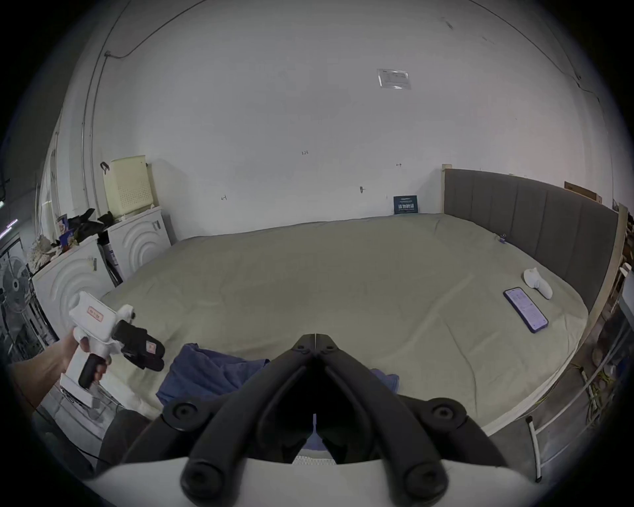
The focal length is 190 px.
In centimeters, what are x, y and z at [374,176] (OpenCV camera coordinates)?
(37.4, -50.6, 112.6)

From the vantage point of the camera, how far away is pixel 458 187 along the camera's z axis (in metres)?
0.865

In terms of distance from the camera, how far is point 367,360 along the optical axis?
296 mm

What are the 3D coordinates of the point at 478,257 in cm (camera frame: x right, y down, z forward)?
(56.4, 1.3, 49.6)

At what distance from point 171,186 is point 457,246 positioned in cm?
194.6

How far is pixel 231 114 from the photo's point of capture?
0.984 m

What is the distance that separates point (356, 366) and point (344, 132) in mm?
1262

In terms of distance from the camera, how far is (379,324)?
36.9cm

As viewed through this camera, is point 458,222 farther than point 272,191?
No

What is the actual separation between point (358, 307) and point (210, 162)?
54.48 inches

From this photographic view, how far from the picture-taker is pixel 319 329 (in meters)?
0.380

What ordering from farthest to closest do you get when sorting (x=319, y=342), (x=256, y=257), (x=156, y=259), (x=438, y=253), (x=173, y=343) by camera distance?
(x=156, y=259) > (x=256, y=257) > (x=438, y=253) > (x=173, y=343) > (x=319, y=342)

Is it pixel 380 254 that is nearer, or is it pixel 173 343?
pixel 173 343

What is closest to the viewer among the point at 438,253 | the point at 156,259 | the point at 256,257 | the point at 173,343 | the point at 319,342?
the point at 319,342

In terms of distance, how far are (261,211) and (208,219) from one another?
0.470 meters

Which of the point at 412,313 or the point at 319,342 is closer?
the point at 319,342

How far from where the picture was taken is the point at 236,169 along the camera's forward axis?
1.152 m

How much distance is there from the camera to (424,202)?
1158mm

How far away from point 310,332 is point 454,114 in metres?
1.613

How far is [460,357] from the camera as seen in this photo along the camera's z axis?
24.6 centimetres

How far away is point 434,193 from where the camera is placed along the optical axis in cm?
111.9

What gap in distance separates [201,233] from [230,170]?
58.3cm

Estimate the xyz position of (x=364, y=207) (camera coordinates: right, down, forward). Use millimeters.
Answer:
(318, -310, 1213)
